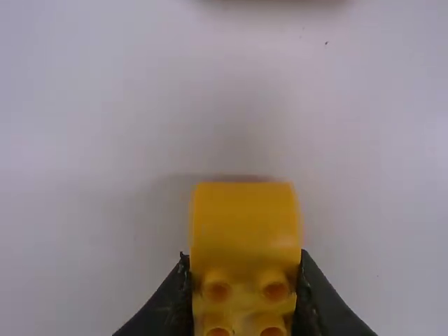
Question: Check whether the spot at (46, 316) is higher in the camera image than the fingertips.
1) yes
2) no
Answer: 2

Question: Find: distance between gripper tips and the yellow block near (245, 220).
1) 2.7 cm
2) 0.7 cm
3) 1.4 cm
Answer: 1

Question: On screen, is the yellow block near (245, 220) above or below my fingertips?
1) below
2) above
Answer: 2

